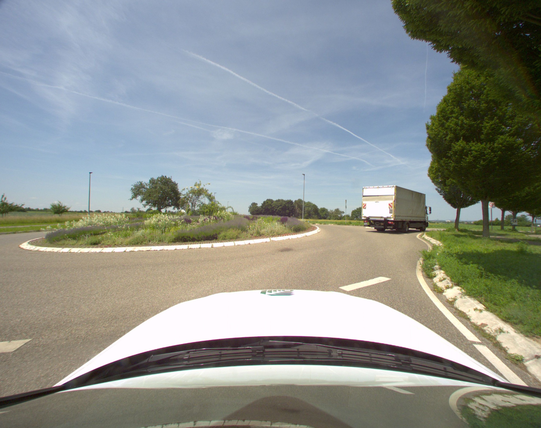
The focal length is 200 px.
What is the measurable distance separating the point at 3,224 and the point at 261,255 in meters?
34.1

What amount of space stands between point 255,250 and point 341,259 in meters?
3.43

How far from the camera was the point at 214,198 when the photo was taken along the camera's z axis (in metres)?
19.1

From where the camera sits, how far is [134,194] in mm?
53423

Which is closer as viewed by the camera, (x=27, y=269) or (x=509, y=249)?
(x=27, y=269)

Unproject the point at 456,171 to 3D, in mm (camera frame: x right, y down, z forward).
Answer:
(9078, -2033, 10085)

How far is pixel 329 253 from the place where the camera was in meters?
7.63

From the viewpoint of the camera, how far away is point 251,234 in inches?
468

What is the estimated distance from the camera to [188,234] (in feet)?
32.7

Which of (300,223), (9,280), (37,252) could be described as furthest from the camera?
(300,223)

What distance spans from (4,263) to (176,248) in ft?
16.9

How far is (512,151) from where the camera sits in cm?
836

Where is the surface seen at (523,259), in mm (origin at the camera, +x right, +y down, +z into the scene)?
(6934, 1264, 5621)

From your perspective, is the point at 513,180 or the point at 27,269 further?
the point at 513,180

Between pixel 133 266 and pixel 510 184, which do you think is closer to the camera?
pixel 133 266

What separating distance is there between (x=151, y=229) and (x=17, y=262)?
15.6 feet

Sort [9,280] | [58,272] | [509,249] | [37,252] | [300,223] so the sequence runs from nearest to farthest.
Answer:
[9,280], [58,272], [509,249], [37,252], [300,223]

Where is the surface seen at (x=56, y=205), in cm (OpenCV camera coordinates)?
(-3800, -126, 3537)

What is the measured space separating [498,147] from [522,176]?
6.26ft

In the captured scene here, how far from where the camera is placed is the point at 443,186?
16272 millimetres

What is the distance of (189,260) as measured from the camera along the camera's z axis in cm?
665

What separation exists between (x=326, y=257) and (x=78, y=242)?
39.1 feet

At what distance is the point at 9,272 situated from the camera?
219 inches
